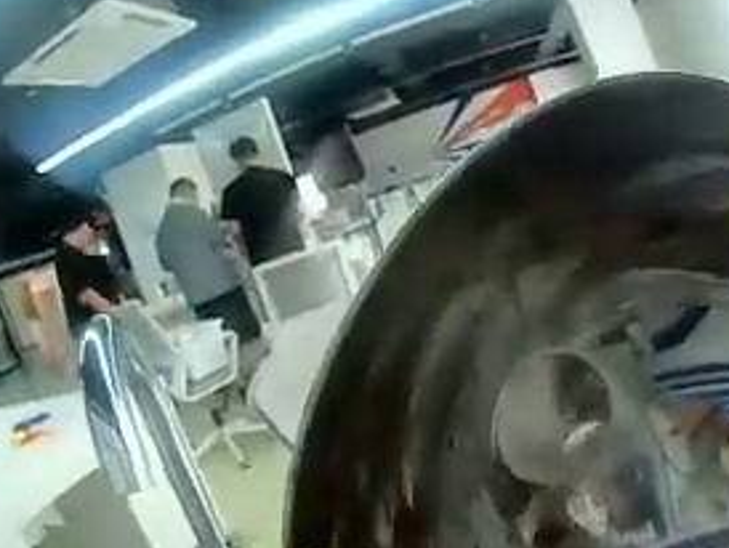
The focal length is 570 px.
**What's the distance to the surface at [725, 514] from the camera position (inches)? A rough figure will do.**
5 in.

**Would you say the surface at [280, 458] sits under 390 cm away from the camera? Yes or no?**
Yes.

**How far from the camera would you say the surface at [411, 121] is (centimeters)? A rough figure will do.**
616 cm.

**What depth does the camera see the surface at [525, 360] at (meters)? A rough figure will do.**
0.14 m.

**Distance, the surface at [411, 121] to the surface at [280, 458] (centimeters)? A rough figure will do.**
446 cm.

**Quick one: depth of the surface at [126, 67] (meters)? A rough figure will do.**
3.46 m.

